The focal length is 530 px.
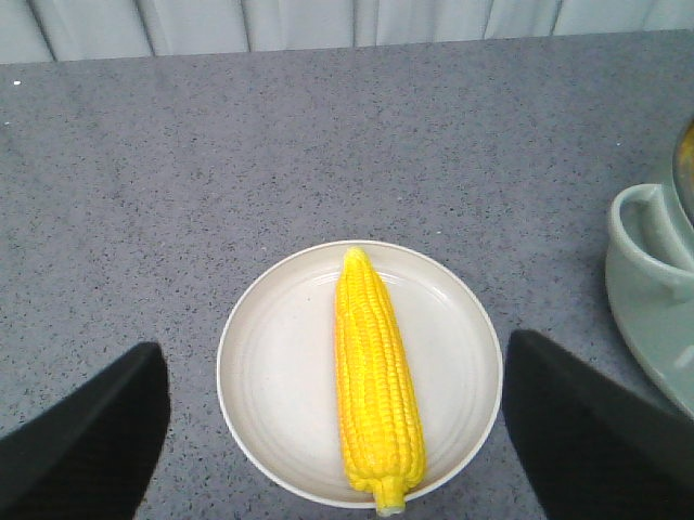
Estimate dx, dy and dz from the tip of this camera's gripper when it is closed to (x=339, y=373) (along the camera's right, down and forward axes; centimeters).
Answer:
(0.3, 5.8, 22.9)

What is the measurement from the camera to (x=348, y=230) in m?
0.48

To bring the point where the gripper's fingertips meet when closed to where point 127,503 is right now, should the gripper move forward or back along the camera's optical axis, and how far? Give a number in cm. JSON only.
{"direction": "back", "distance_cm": 2.1}

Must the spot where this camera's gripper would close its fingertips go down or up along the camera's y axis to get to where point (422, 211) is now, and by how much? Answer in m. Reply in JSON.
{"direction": "up", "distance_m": 0.053}

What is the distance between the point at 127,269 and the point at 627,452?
44.3 cm

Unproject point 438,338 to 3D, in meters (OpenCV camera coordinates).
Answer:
(0.076, 0.074, 0.395)

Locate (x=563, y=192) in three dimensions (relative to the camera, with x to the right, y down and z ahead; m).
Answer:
(0.208, -0.041, 0.495)

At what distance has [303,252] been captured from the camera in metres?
0.43

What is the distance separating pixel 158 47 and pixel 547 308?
1.750 ft

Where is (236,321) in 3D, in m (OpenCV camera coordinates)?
(-0.071, 0.061, 0.395)

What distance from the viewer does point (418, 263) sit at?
0.42 m

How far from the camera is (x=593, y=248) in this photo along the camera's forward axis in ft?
1.49

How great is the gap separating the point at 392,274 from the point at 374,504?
17.0 cm

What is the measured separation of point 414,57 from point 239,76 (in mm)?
208

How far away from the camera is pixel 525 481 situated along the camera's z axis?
13.42 inches

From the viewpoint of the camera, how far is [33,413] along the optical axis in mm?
386

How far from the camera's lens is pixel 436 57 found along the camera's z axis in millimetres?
641

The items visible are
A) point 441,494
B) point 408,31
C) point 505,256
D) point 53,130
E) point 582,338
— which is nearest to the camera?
point 441,494

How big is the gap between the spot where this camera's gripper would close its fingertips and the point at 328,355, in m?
0.28

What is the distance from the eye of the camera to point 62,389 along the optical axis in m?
0.40

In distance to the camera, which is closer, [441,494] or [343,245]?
[441,494]

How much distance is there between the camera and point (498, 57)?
2.088 ft

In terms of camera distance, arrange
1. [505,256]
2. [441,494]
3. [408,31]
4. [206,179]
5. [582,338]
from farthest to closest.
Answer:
[408,31]
[206,179]
[505,256]
[582,338]
[441,494]

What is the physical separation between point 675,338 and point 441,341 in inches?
5.63

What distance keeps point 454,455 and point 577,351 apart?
0.424ft

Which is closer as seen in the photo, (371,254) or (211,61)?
(371,254)
